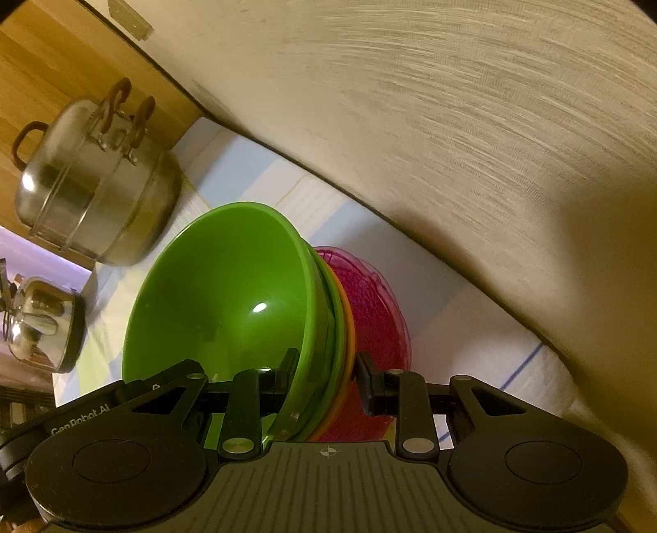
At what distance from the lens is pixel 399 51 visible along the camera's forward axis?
0.081 metres

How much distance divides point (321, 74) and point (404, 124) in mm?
54

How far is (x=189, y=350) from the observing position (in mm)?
186

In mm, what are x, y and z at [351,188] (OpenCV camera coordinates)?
(25, -96, 297)

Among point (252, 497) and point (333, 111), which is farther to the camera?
point (333, 111)

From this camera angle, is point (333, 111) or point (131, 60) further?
point (131, 60)

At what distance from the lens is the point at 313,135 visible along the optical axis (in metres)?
0.241

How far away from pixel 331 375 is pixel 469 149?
4.08 inches

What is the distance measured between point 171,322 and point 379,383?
0.471 ft

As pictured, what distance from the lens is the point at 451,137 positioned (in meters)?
0.106

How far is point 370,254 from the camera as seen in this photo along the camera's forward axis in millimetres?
275

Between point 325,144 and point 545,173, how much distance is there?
0.195 meters

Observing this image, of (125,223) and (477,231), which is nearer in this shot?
(477,231)

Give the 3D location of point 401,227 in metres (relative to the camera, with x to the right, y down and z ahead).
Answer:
(0.069, -0.052, 0.275)

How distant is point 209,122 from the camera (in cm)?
55.8

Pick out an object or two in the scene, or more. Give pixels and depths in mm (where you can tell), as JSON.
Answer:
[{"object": "kettle", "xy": [37, 324]}, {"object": "pink plate", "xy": [370, 312], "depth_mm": 196}, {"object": "green bowl", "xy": [222, 312], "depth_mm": 195}]

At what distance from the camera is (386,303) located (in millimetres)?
195

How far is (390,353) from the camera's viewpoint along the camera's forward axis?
0.179 meters
